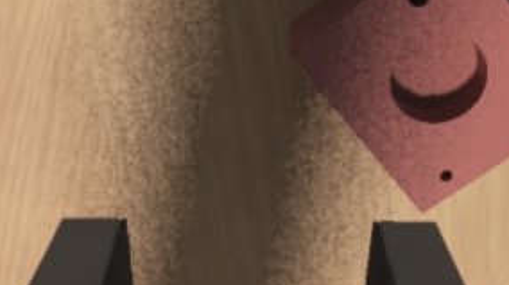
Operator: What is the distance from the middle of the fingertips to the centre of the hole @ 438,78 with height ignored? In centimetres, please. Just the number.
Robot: 6
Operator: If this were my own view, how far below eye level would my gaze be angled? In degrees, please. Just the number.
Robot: 64
